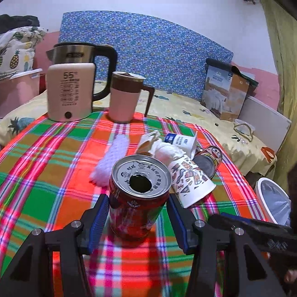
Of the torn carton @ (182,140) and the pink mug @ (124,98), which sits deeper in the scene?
pink mug
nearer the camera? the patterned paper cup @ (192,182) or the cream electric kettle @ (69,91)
patterned paper cup
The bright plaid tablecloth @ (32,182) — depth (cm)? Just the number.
15.0
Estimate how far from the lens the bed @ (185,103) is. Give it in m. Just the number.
1.294
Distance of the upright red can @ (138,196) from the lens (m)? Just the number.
0.089
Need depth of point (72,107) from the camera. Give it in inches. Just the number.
12.4
